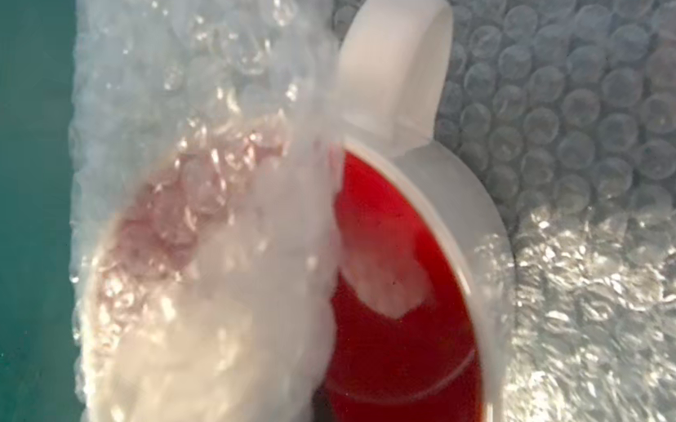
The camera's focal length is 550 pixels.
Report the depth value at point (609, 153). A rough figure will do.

15cm.

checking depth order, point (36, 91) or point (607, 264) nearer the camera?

Point (607, 264).

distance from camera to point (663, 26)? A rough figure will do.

14cm.

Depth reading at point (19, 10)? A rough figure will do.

24cm.

